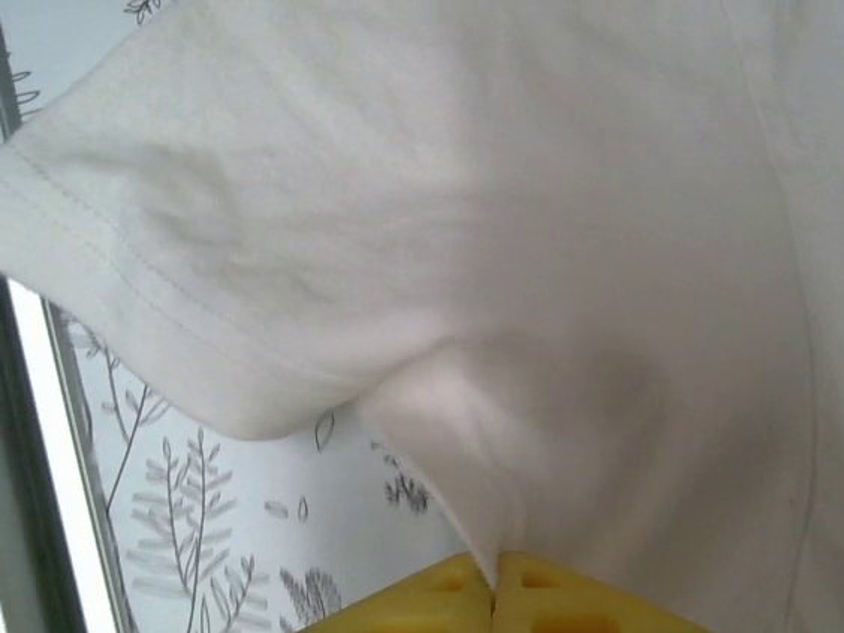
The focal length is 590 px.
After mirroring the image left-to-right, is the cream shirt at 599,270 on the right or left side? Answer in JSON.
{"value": "left"}
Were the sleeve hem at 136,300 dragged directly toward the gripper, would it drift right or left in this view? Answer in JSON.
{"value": "right"}
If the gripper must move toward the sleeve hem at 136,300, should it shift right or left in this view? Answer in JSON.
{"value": "left"}
